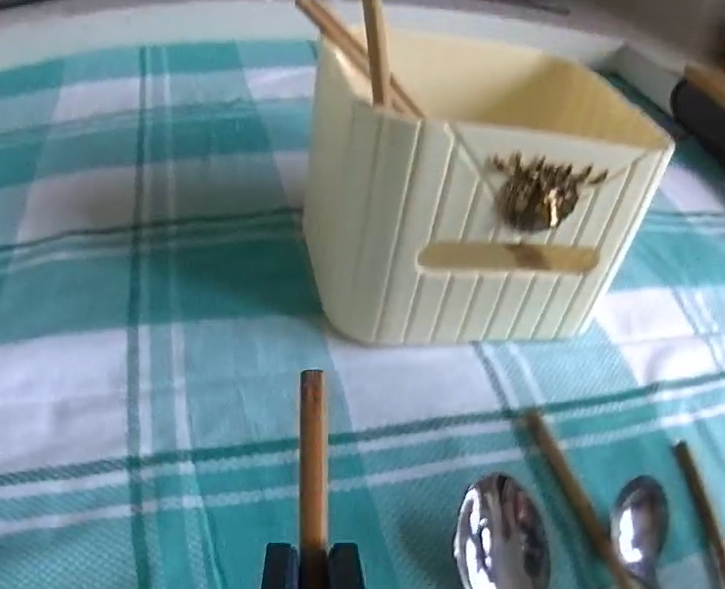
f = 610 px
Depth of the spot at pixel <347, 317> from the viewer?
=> It's about 300 mm away.
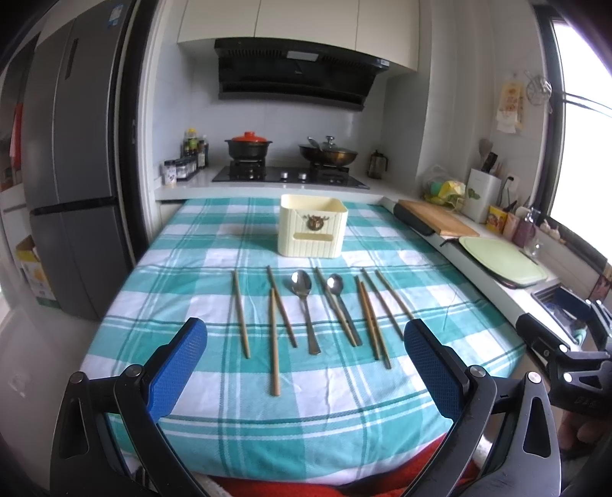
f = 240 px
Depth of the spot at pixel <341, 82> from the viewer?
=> It's about 1090 mm away.
